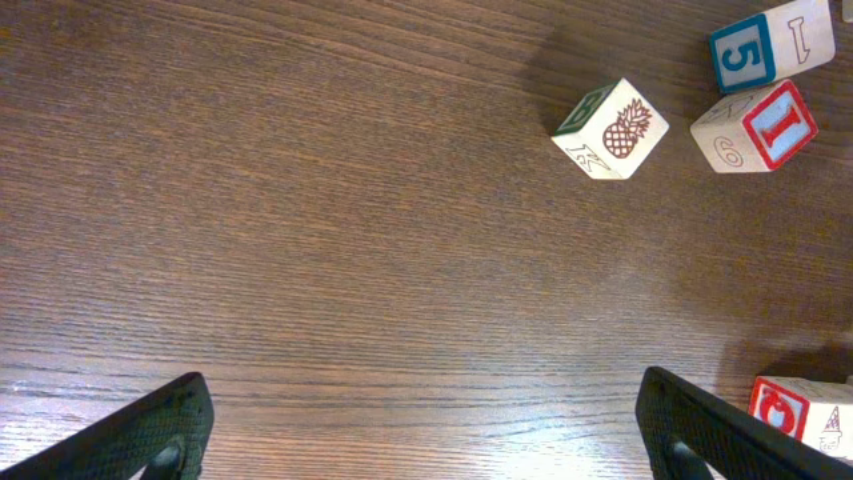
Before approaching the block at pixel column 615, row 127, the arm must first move 8 cm to the right and 4 cm up.
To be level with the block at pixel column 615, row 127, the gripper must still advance 11 cm.
